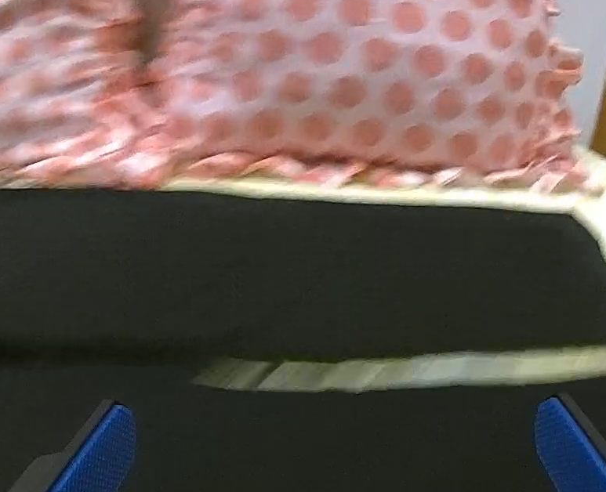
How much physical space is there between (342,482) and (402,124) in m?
0.317

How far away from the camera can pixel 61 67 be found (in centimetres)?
39.2

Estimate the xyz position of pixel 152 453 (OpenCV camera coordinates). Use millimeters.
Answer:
(-59, 78, 167)

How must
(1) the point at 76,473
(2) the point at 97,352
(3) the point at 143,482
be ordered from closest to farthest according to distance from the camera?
(1) the point at 76,473 < (3) the point at 143,482 < (2) the point at 97,352

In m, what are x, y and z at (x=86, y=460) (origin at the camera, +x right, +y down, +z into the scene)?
(-0.044, 0.042, 0.084)

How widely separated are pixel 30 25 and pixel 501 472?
50.1 cm

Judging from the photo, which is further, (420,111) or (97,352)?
(420,111)

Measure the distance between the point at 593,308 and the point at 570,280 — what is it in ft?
0.089

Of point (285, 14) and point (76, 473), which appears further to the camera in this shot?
point (285, 14)

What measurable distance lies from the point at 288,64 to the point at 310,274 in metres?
0.202

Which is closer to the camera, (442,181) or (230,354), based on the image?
(230,354)

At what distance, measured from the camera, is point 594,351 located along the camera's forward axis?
0.211 meters

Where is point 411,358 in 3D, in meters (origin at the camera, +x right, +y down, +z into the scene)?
(0.048, 0.050, 0.211)

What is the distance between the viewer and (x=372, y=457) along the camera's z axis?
6.58 inches

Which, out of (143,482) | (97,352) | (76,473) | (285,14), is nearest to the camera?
(76,473)

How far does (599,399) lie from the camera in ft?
0.606

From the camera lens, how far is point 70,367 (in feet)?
0.661

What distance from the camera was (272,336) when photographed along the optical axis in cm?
22.2

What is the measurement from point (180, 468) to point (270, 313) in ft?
0.302

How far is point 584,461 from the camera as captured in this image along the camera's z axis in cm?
7.6

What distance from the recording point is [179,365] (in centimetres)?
20.8

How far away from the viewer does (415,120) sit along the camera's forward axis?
0.402 meters
